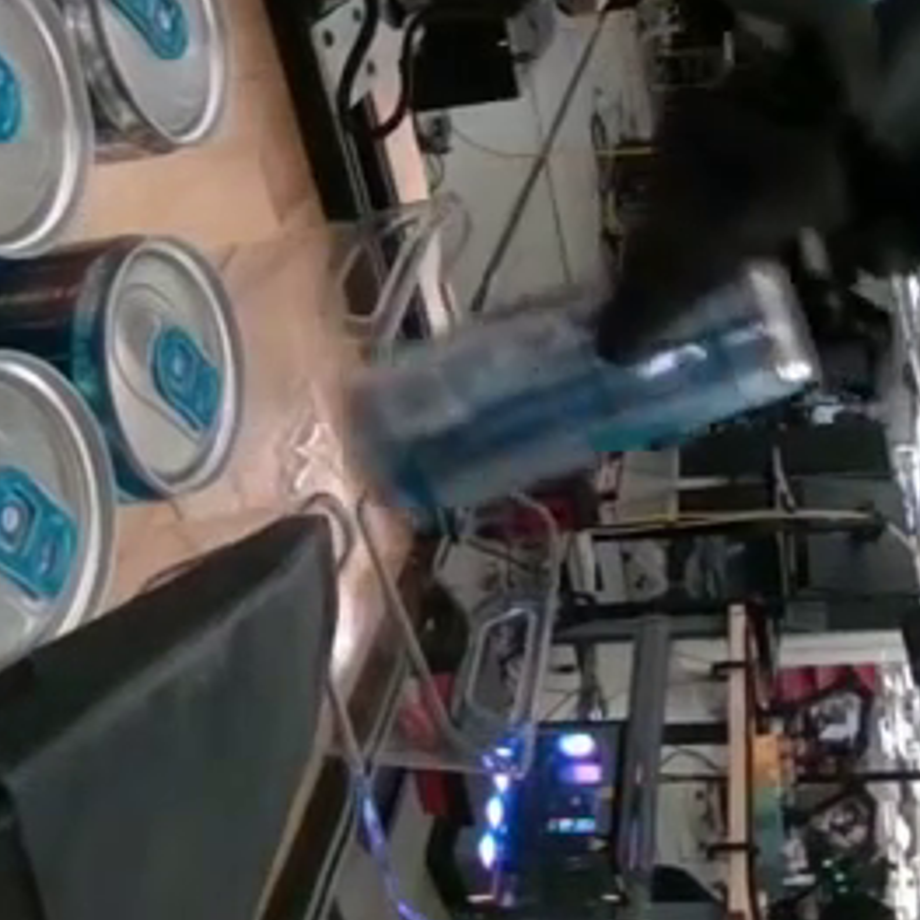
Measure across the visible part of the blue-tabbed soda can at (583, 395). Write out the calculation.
Actual size ≈ 4.4 cm
Edge pixels: (554, 304), (602, 454)
Size in pixels = √((602 - 554)² + (454 - 304)²) = 157 px
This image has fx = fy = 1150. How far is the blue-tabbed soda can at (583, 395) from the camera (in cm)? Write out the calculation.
Distance = focal length · actual size / size in pixels = 1150 · 4.4 / 157 = 32.2 cm
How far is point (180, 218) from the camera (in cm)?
48.1
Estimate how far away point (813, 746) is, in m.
3.42
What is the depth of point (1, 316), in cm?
20.0
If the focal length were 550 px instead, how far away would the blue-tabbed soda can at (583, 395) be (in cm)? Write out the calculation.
Distance = focal length · actual size / size in pixels = 550 · 4.4 / 157 = 15.4 cm
